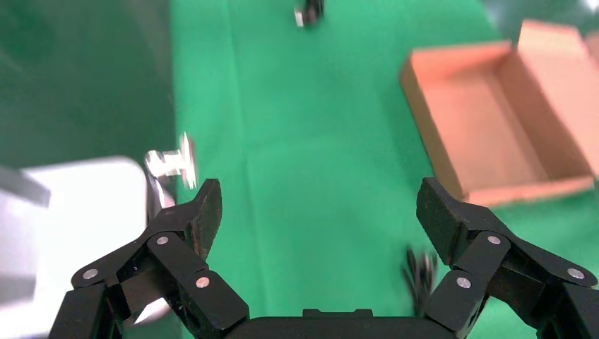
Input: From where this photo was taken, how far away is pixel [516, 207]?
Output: approx. 16.2 in
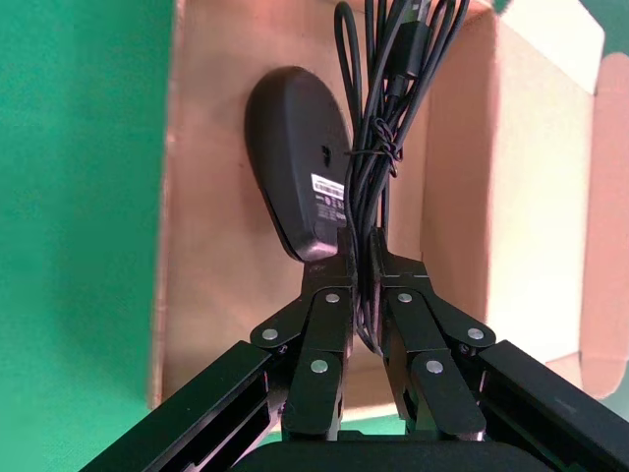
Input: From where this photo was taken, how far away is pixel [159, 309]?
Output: approx. 8.2 in
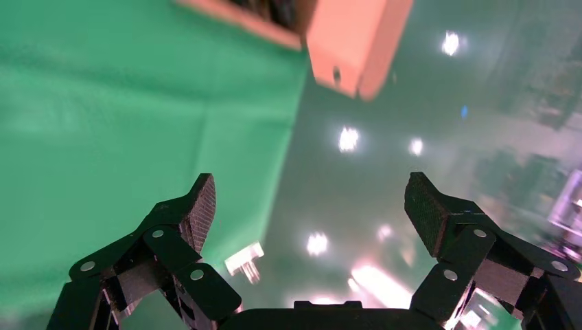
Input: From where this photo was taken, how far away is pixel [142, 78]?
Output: approx. 14.2 in
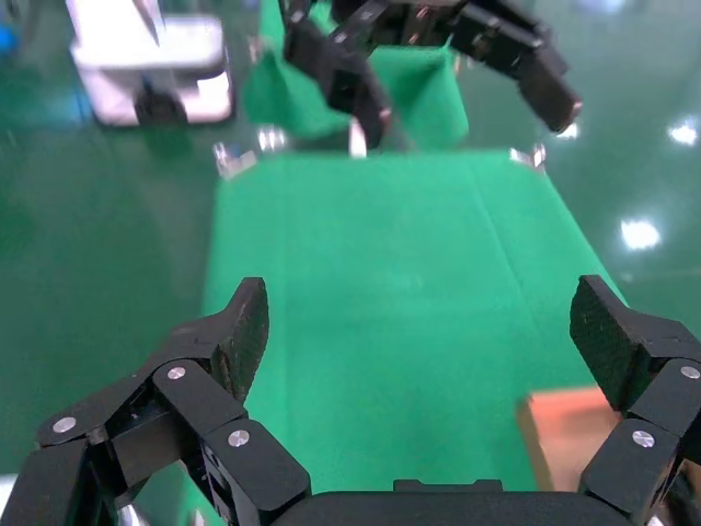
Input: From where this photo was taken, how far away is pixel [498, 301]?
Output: approx. 24.8 in
